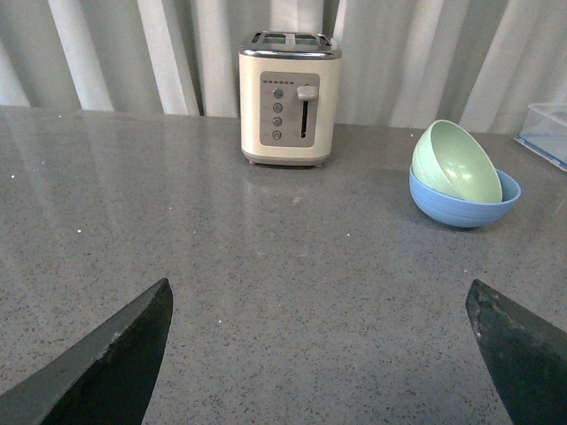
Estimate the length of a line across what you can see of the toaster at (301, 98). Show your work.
Actual size ~ 14.2 cm
Opposite edges: (240, 96), (335, 100)
Size in the image = sqrt((335 - 240)**2 + (100 - 96)**2) = 95 px
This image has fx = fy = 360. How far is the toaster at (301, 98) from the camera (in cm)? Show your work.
Distance = focal length * actual size / size in the image = 360 * 14.2 / 95 = 53.8 cm
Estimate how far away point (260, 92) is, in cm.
50.7
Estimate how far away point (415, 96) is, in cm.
74.0
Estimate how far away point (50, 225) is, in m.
0.429
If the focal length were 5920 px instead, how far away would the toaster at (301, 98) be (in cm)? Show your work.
Distance = focal length * actual size / size in the image = 5920 * 14.2 / 95 = 884.9 cm
